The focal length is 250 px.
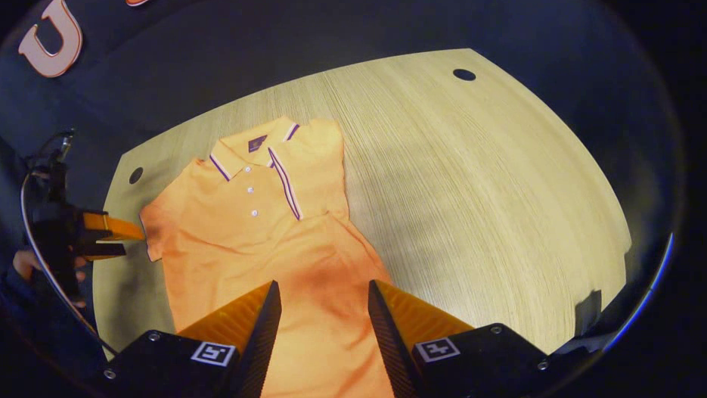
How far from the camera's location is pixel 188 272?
0.906 ft

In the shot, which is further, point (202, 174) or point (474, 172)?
point (202, 174)

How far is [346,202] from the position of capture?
300 millimetres

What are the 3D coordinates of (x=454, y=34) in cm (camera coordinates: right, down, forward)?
(27.5, -44.8, 43.3)

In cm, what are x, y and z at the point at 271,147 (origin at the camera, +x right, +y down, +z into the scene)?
(-13.4, -9.7, 37.6)

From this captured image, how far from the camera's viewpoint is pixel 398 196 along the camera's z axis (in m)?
0.309

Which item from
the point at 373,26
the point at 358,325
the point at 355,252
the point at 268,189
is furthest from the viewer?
the point at 373,26

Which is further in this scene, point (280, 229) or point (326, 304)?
point (280, 229)

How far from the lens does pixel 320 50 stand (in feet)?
1.425

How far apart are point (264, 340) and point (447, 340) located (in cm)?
8.0

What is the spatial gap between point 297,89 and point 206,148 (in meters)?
0.250

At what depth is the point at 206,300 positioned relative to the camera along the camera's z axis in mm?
252

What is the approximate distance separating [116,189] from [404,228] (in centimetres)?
70.4

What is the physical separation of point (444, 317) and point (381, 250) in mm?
174

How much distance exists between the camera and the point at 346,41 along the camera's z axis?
1.398 ft

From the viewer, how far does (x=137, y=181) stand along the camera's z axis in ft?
1.349

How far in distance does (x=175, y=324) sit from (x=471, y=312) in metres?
0.393

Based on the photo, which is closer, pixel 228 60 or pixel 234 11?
pixel 234 11

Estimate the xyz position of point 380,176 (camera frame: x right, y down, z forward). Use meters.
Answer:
(0.038, -0.034, 0.328)

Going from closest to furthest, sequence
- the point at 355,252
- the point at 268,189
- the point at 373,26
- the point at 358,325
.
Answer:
the point at 358,325, the point at 355,252, the point at 268,189, the point at 373,26

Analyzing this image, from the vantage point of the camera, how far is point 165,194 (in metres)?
0.368

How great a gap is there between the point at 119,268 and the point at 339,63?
72.0 cm

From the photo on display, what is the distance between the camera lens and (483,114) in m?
0.361
